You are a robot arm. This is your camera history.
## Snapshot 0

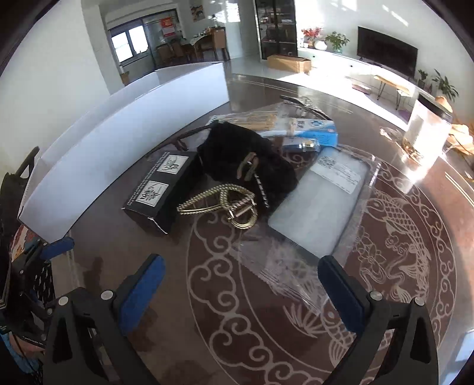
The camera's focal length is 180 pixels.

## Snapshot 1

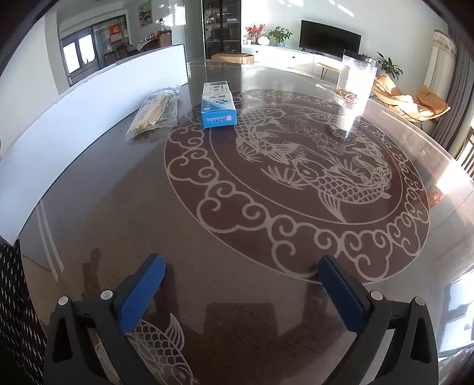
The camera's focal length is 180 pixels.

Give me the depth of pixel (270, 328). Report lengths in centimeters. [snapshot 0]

13 centimetres

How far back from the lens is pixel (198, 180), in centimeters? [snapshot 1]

16 centimetres

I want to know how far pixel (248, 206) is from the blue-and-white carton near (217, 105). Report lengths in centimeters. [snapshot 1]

14 centimetres

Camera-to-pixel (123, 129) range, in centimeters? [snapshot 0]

22 centimetres

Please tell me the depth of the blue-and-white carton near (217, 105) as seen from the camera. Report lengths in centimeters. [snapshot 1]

20 centimetres

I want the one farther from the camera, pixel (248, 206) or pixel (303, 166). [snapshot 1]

pixel (303, 166)

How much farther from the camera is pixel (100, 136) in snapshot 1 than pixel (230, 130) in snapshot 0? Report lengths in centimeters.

4 centimetres

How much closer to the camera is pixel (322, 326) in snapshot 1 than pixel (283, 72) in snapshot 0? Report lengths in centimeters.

168 centimetres

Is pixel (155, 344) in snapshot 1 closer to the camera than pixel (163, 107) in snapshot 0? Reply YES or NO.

YES

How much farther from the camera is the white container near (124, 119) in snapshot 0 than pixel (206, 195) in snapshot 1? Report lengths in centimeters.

7 centimetres

